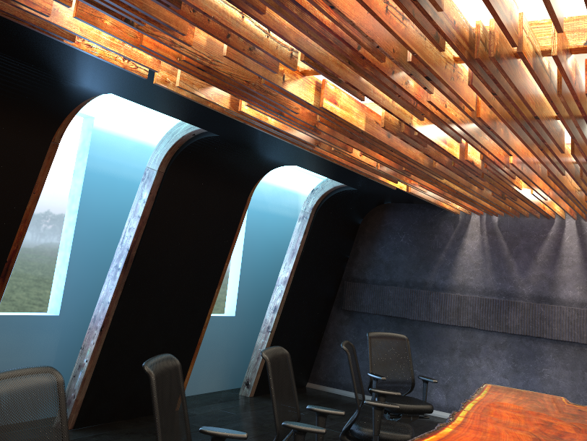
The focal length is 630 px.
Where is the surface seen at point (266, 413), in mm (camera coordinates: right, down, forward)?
(-348, 2424, 8547)

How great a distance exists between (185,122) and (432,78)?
3.47 meters

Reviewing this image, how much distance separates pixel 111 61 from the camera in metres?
3.81

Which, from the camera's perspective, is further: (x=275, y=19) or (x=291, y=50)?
(x=291, y=50)

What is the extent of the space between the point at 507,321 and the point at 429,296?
3.82 feet

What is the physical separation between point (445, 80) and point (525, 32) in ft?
1.84

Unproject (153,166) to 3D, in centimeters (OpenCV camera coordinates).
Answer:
(-146, -56, 657)

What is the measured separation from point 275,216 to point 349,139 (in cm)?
536

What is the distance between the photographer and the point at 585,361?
8.90 m

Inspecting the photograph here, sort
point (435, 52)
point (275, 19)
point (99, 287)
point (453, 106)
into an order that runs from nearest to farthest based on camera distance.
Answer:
point (275, 19)
point (435, 52)
point (453, 106)
point (99, 287)

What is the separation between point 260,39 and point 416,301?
294 inches

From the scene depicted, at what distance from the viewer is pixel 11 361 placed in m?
6.62

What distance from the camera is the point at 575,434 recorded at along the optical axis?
17.2 ft

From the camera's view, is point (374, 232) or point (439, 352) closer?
point (439, 352)

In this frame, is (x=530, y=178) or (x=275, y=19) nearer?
(x=275, y=19)

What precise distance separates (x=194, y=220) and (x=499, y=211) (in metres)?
4.58

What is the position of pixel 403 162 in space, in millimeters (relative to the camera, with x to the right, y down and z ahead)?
(1062, -560, 6113)

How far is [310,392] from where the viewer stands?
411 inches

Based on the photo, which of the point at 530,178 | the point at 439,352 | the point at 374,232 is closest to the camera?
the point at 530,178

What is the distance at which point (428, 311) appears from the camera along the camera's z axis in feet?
32.8

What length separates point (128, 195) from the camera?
7.81 metres

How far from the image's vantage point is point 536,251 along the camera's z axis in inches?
367

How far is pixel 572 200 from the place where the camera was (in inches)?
288
